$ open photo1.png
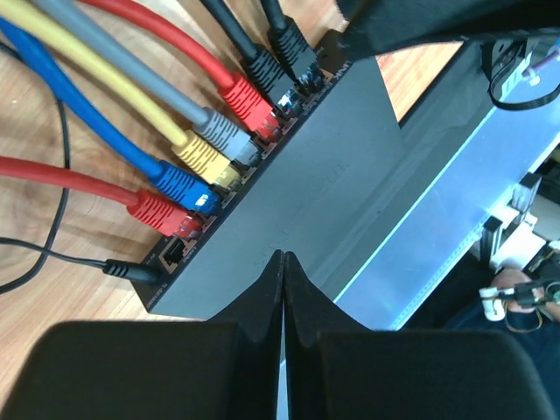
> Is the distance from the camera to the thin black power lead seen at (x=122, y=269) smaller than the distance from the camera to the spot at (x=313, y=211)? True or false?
true
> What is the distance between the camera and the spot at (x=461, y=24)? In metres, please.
Roughly 0.108 m.
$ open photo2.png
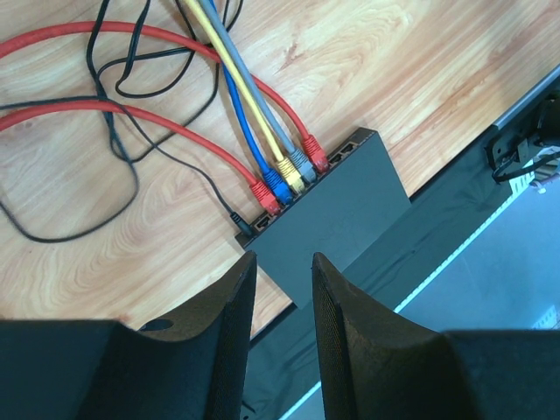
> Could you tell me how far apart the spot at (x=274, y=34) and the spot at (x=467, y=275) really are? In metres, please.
They're about 0.420 m apart.
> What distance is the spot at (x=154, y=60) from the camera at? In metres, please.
Estimated at 0.233 m.
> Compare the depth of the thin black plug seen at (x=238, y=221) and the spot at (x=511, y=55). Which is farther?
the spot at (x=511, y=55)
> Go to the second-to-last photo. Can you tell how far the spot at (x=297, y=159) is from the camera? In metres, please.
The spot at (x=297, y=159) sits about 0.166 m away.
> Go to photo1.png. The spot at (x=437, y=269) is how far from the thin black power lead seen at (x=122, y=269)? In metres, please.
I'd say 0.609 m.
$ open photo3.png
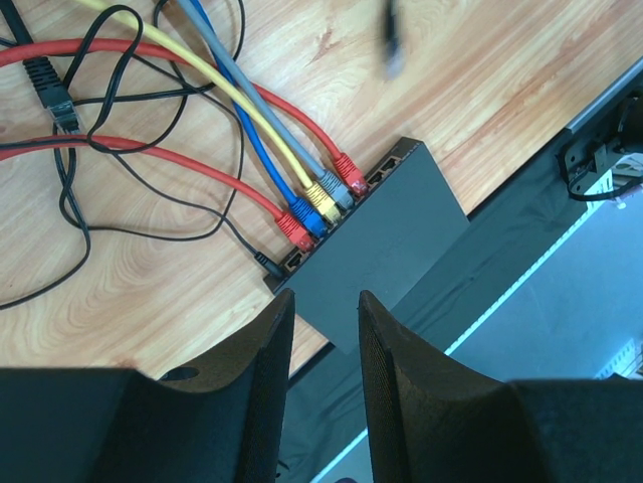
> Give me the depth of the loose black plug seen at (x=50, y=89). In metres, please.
Estimated at 0.195 m.
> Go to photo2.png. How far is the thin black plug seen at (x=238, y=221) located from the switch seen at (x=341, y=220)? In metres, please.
Best guess: 0.098 m.
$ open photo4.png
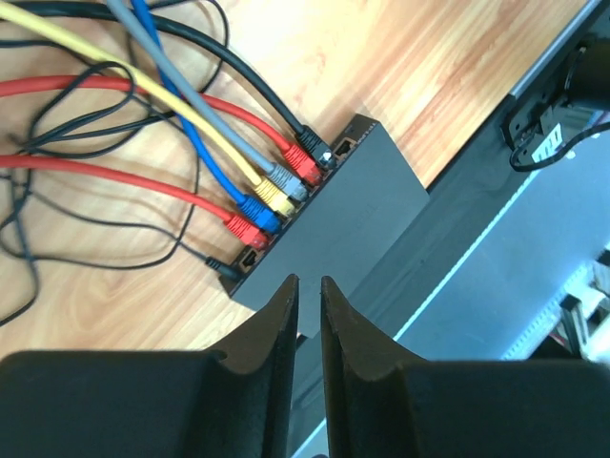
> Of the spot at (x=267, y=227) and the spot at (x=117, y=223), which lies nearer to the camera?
I'd say the spot at (x=117, y=223).
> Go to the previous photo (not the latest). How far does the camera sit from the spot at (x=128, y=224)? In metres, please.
Looks like 0.245 m.
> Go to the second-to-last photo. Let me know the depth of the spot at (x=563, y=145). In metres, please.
Estimated at 0.399 m.
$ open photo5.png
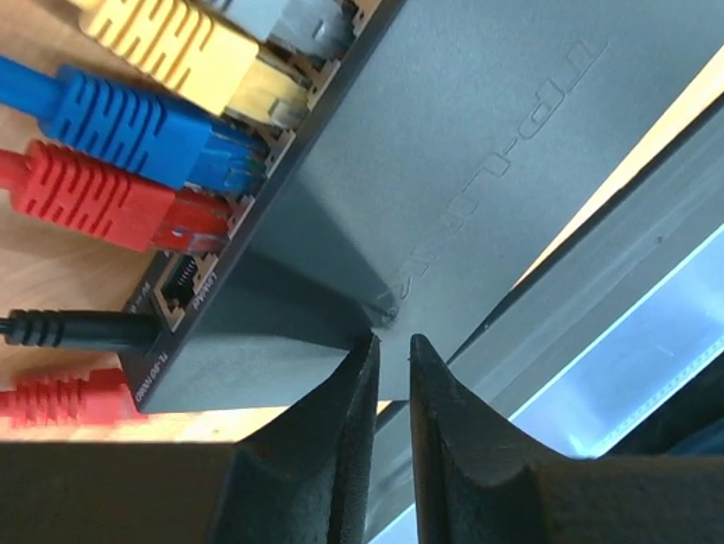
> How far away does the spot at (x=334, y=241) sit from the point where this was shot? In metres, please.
Maybe 0.116 m.
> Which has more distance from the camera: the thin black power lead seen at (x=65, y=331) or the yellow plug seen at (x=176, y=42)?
The thin black power lead sits farther back.
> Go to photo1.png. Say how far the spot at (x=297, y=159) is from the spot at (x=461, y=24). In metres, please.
Close to 0.084 m.
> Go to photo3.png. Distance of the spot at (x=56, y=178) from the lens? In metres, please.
Somewhere near 0.218 m.
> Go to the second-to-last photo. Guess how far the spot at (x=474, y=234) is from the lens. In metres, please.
I'd say 0.420 m.
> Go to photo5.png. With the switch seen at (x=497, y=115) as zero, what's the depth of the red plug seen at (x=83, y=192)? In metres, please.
-0.023 m.
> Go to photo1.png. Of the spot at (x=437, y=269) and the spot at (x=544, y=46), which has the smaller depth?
The spot at (x=544, y=46) is closest.
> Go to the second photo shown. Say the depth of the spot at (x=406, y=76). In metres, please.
Close to 0.329 m.
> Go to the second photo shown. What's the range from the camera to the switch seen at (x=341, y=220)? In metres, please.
It's roughly 0.323 m from the lens.
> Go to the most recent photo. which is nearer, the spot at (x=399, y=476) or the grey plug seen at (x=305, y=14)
The grey plug seen at (x=305, y=14) is nearer the lens.
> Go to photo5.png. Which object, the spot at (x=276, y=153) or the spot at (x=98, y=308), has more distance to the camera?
The spot at (x=98, y=308), it's more distant.
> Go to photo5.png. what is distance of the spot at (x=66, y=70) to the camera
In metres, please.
The depth is 0.081 m.
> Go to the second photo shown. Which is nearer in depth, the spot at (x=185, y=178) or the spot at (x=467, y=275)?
The spot at (x=185, y=178) is in front.
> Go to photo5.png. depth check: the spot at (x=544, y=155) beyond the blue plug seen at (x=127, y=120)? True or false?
true
